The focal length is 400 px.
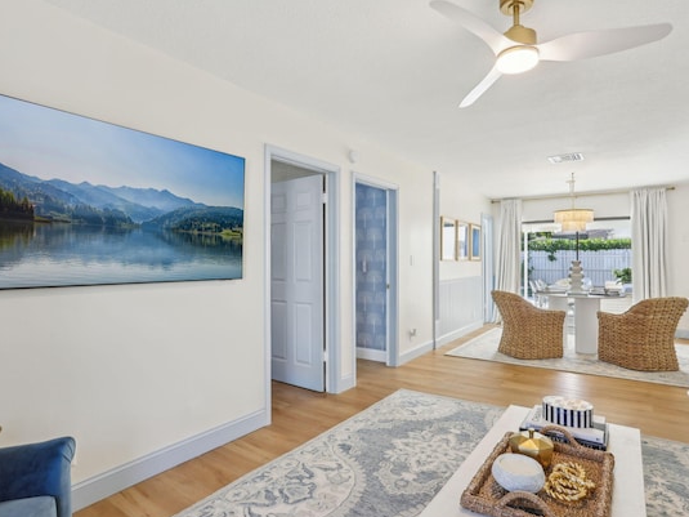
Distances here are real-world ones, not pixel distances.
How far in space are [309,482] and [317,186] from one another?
8.19 feet

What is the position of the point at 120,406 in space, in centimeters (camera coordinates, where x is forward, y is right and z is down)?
(223, -122, 81)

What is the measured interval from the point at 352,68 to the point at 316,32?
1.47ft

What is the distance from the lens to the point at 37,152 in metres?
1.90

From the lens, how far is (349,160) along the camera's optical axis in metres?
3.92

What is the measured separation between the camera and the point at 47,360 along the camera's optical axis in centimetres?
196

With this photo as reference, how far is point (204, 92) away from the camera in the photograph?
266 centimetres

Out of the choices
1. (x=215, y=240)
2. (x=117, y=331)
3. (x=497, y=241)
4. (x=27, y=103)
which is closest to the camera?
(x=27, y=103)

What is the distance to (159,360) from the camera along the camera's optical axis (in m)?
2.41

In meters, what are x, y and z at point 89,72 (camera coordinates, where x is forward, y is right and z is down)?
(2.13, -1.31, -0.95)

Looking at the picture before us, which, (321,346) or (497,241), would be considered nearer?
(321,346)

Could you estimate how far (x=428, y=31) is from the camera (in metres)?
2.13

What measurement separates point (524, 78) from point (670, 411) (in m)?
2.92

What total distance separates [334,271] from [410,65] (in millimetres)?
1889

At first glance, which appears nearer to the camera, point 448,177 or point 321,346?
point 321,346

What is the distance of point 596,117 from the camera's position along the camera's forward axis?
11.0 ft

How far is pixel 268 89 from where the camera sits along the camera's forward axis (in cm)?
291

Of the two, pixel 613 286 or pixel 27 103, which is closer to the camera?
pixel 27 103

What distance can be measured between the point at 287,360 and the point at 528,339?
2.97 meters

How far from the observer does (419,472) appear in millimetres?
2321

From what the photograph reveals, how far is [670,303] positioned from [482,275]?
342cm

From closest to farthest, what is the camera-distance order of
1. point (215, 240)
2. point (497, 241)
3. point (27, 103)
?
1. point (27, 103)
2. point (215, 240)
3. point (497, 241)

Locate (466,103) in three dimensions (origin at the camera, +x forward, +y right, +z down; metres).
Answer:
(2.38, 0.73, -0.92)
